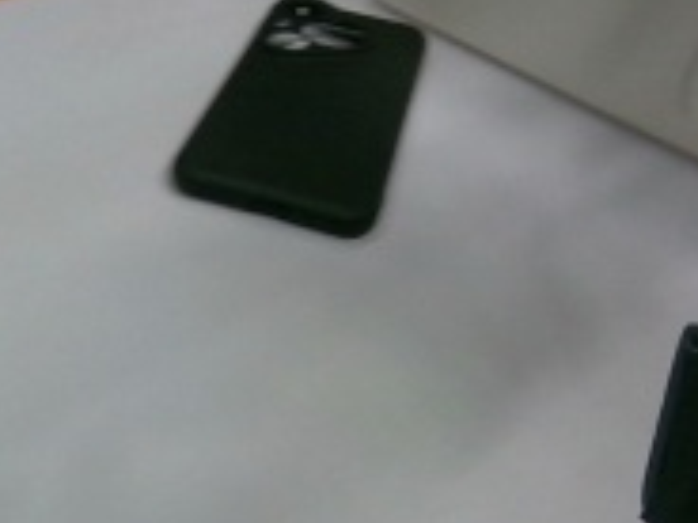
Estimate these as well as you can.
(1) Guess how far the spot at pixel (400, 414) is from the lens. Use a full sentence.
Solution: The spot at pixel (400, 414) lies at roughly 24.1 cm from the camera.
(2) At what distance from the camera does the spot at pixel (677, 89) appear? Use a full sentence.
Solution: The spot at pixel (677, 89) lies at roughly 37.0 cm from the camera.
(3) The black phone case at (301, 111) is how far from the spot at pixel (677, 89)? Use a full sentence.
Solution: The distance separating the spot at pixel (677, 89) and the black phone case at (301, 111) is roughly 15.1 cm.
(4) what's the real distance the spot at pixel (426, 172) to the spot at pixel (400, 414)
Use a full sentence.
Solution: Measured point to point, the spot at pixel (426, 172) and the spot at pixel (400, 414) are 12.6 cm apart.
(5) Find the depth of the black phone case at (301, 111). Use a full sentence.
Solution: The camera is separated from the black phone case at (301, 111) by 33.5 cm.
